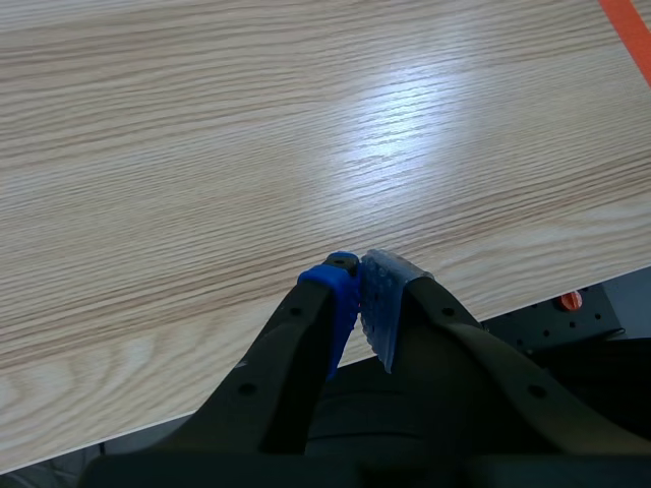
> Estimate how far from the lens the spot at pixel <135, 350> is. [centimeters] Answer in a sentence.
From where the picture was taken, the spot at pixel <135, 350> is about 16 cm away.
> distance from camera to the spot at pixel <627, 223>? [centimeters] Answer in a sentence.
The distance between the camera and the spot at pixel <627, 223> comes out to 19 cm.
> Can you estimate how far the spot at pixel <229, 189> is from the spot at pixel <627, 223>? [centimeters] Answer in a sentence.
Taking depth into account, the spot at pixel <627, 223> and the spot at pixel <229, 189> are 19 cm apart.
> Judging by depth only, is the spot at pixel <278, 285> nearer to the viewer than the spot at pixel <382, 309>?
No.
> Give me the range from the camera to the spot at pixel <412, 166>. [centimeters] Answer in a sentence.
From the lens, the spot at pixel <412, 166> is about 19 cm away.
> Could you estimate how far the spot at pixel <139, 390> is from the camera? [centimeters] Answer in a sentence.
The distance between the camera and the spot at pixel <139, 390> comes out to 16 cm.
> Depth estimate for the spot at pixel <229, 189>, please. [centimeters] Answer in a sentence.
The spot at pixel <229, 189> appears at a camera distance of 18 cm.
